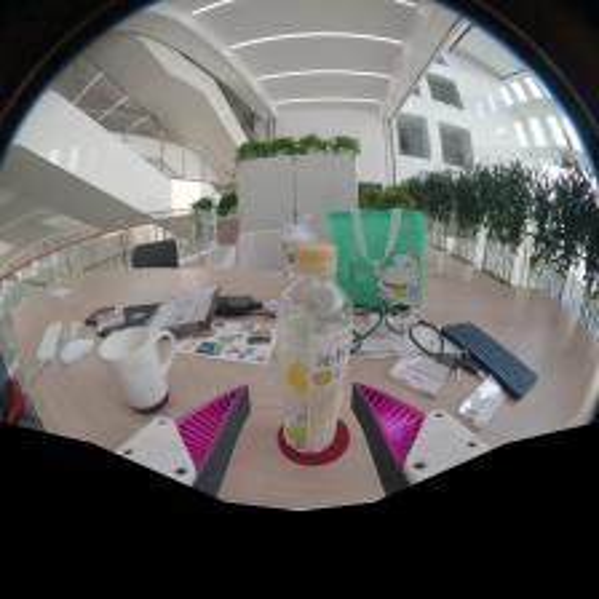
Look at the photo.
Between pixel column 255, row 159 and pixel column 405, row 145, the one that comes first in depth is pixel column 255, row 159.
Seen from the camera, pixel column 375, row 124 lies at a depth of 6.06m.
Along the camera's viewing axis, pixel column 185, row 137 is 4.49m out.
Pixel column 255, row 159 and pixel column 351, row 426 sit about 3.23m from each other.
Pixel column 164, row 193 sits 3.90m from the camera.
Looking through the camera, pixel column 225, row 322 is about 0.55m away.
